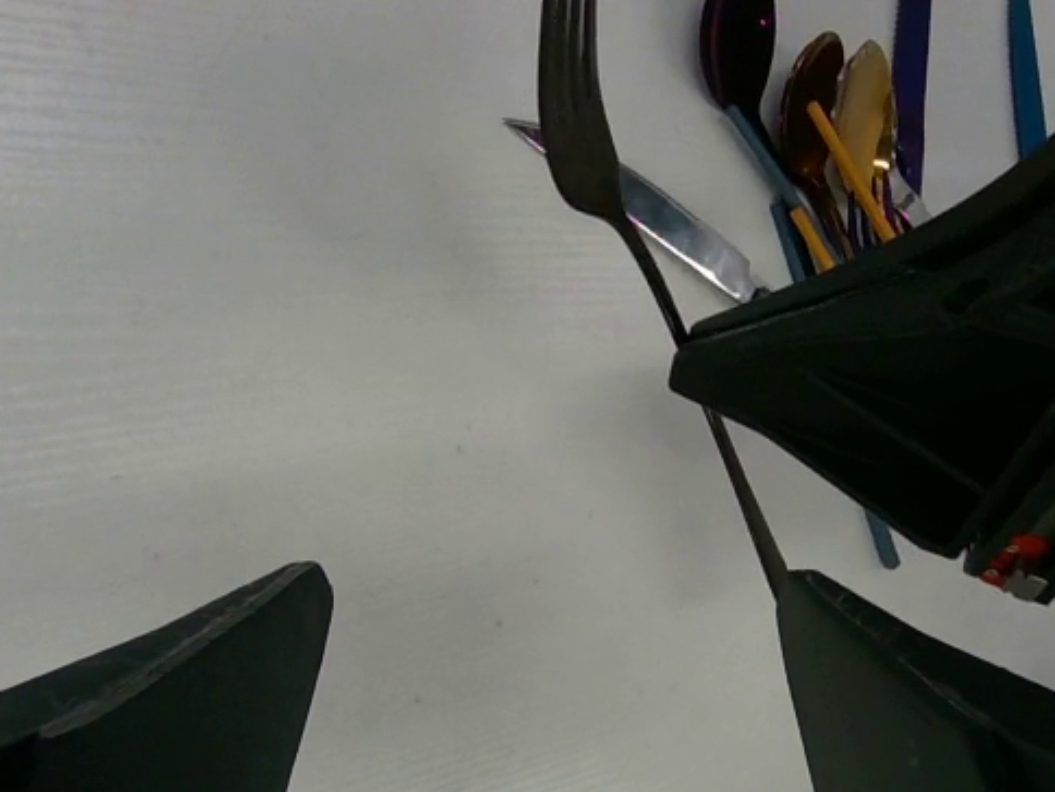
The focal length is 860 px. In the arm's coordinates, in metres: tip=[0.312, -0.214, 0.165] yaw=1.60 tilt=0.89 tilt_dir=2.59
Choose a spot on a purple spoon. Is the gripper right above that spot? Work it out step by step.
Purple spoon: at (737, 27)
Going straight down, the gripper lands at: (314, 472)
Gap right in the picture ≈ 0.145 m
Gap up in the picture ≈ 0.149 m
Picture right, in the arm's axes = (cos(yaw), sin(yaw)) = (cos(1.60), sin(1.60)) = (-0.029, 1.000)
Picture up, in the arm's axes = (-sin(yaw), cos(yaw)) = (-1.000, -0.029)
Move = gap right × picture right + gap up × picture up = 0.145 × (-0.029, 1.000) + 0.149 × (-1.000, -0.029) = (-0.153, 0.141) m
Goal = tip + move = (0.312, -0.214) + (-0.153, 0.141) = (0.159, -0.073) m
Length of the move = √((-0.153)² + 0.141²) = 0.208 m
Lined up (within 0.02 m)? 0.208 ≥ 0.02, so no
